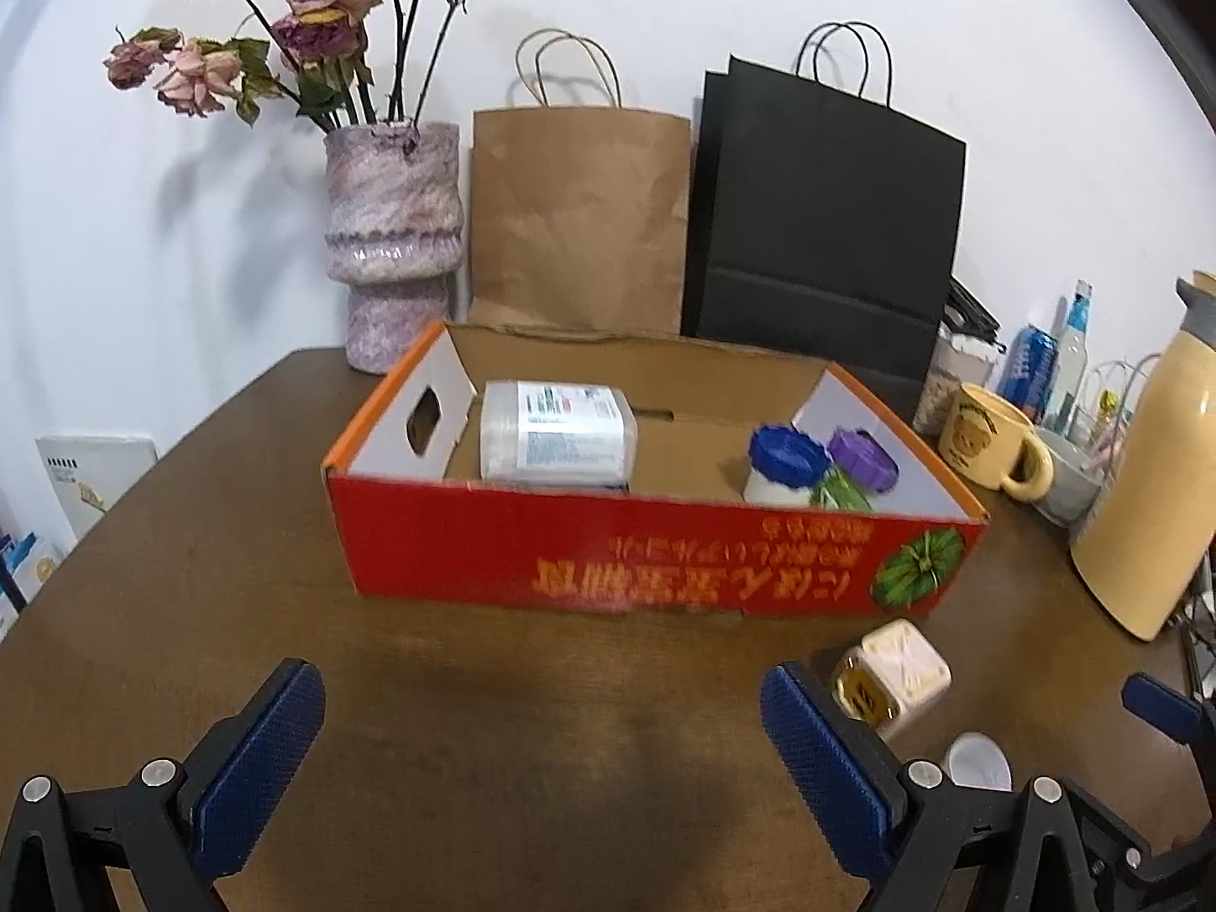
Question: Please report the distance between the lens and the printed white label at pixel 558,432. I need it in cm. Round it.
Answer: 26 cm

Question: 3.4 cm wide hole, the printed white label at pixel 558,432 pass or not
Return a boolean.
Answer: false

